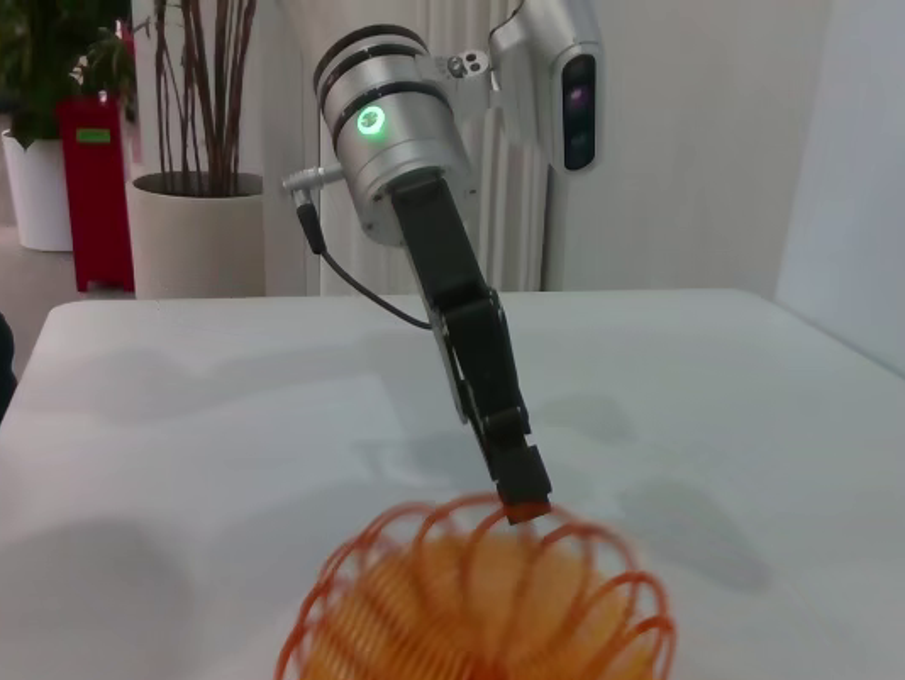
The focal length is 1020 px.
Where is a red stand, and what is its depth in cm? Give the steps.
Pixel: (92, 136)
Endpoints: (88, 97), (102, 282)
Apparent span = √((102 − 88)² + (282 − 97)²) = 186 px
True span ≈ 56.4 cm
Distance from the camera = focal length × true span / apparent span = 1020 × 56.4 / 186 = 309.3 cm
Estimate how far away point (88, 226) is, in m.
3.241
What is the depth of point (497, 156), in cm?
162.9
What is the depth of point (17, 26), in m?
3.386
